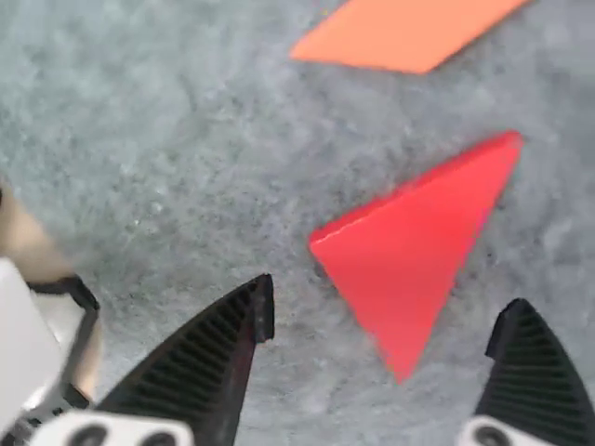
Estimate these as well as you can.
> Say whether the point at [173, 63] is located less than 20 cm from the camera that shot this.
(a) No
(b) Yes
b
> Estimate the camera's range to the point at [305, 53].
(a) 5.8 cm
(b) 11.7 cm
b
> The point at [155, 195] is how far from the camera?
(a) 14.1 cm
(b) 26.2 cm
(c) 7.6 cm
a
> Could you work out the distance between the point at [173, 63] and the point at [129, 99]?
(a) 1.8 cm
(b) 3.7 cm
a
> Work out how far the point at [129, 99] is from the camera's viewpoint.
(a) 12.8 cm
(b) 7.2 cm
a
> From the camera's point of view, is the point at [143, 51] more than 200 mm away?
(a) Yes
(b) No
b
